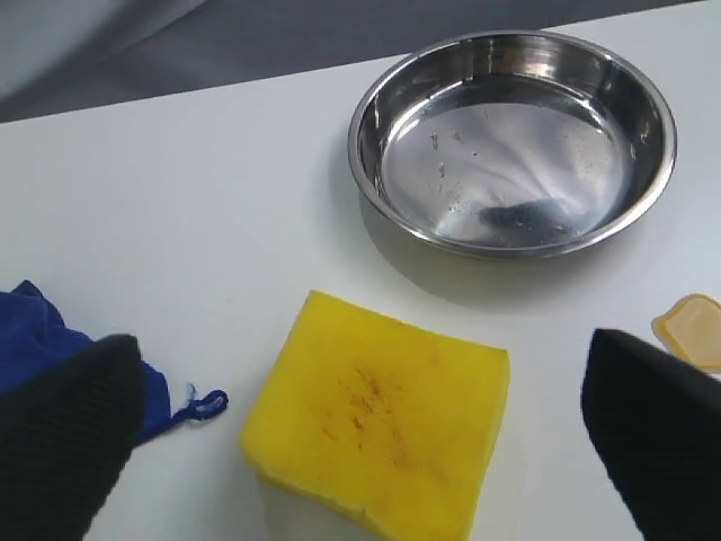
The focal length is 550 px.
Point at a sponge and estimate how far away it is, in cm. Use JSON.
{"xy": [374, 422], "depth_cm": 28.5}
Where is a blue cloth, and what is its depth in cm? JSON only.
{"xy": [36, 338], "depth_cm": 38.5}
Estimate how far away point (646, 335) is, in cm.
35.4
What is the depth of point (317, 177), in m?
0.479
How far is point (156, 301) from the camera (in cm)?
42.6
